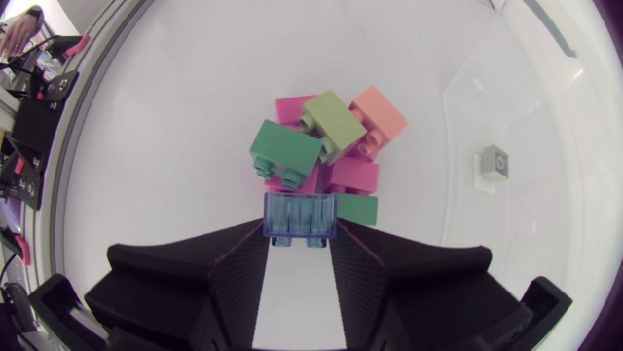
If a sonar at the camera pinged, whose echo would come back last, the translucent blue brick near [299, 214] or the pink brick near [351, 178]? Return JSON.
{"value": "the pink brick"}
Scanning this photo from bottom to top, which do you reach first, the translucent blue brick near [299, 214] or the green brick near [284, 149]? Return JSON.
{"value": "the translucent blue brick"}
